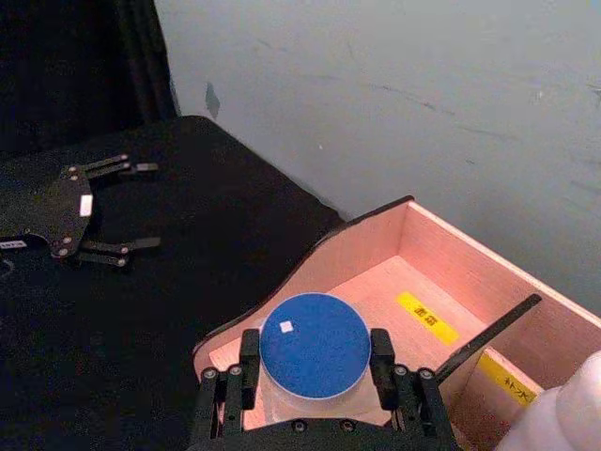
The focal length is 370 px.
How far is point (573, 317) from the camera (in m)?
0.20
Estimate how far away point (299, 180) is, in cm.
56.9
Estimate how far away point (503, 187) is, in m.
0.30
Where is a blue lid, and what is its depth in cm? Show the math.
Location: (315, 344)
Edge pixels: (268, 316), (362, 375)
Size in the image = √((362 - 268)² + (375 - 316)²) = 111 px
True size ≈ 4.5 cm
Depth = focal length × true size / size in the image = 370 × 4.5 / 111 = 15.0 cm
